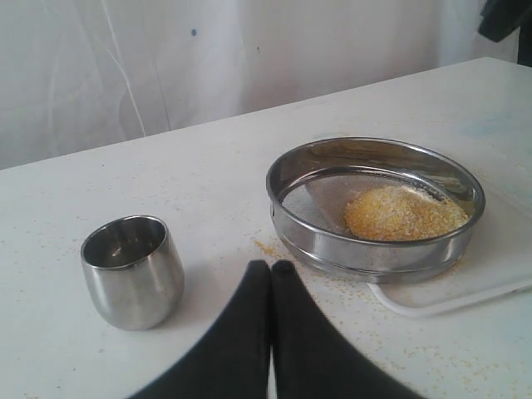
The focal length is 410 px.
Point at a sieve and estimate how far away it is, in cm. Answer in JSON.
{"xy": [374, 209], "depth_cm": 45.0}
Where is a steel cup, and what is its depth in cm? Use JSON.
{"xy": [131, 269], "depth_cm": 30.6}
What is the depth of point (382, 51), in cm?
86.6
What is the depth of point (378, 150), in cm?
49.1
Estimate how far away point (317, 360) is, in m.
0.069
